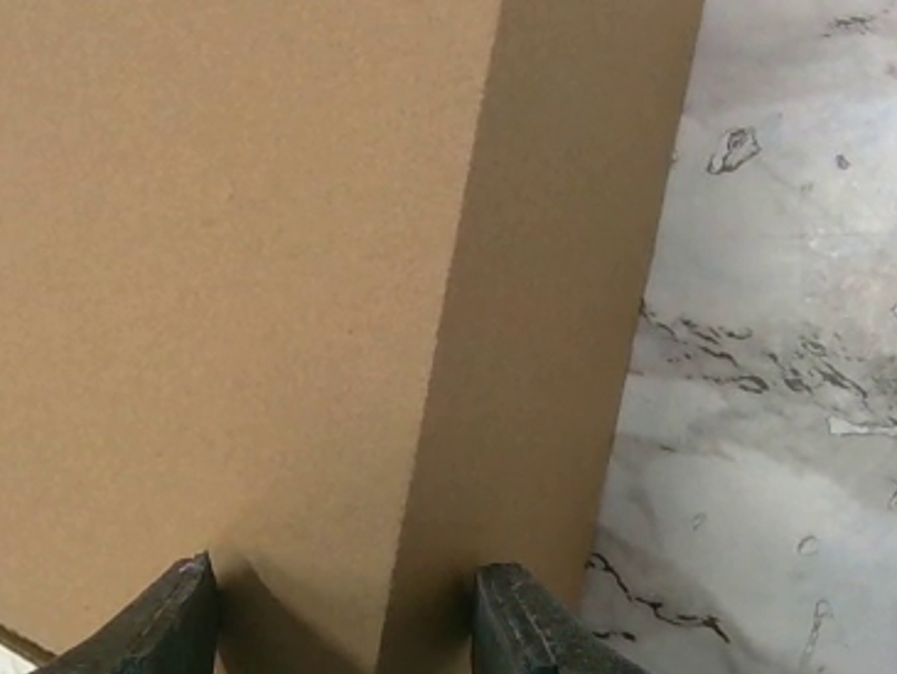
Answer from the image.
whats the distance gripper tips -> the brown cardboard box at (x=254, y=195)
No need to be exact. Measured at the fingertips, my distance to the brown cardboard box at (x=254, y=195) is 6 centimeters.
